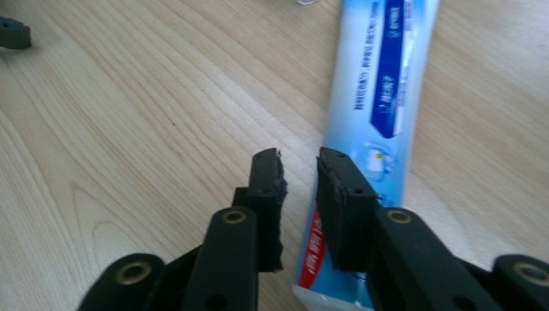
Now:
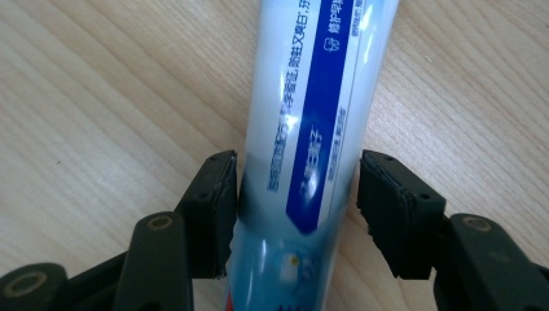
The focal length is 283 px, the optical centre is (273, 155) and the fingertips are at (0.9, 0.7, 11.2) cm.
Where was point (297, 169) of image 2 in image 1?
[376, 96]
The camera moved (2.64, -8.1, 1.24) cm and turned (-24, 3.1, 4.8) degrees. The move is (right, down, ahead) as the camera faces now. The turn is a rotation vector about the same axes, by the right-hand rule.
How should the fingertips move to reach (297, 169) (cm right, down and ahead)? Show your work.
Same point in image 1: (376, 96)
Lens distortion: small
Without the rotation = (376, 96) rotated by (24, -3.1, -4.8) degrees = (367, -56)
Shift in y = -56 - 169 = -225 px
Pixels from centre = -56 - 155 = -211 px
Depth = (focal length * move down - pixels from centre * move ahead) / shift = (283 * (-8.1) - (-211) * 1.24) / (-225) = (-2292.3 - (-261.64)) / (-225) = -2030.66 / (-225) = 9.0 cm
Right of the camera = (x - centre x) * depth / focal length = (297 - 273) * 9.0 / 283 = 0.8 cm
Down from the camera = (y - centre y) * depth / focal length = (169 - 155) * 9.0 / 283 = 0.4 cm
From the fingertips = (right, down, depth) - fingertips = (0.8, 0.4, 9.0) - (0.9, 0.7, 11.2) = (-0.1, -0.3, -2.2) cm
Between the fingers? yes
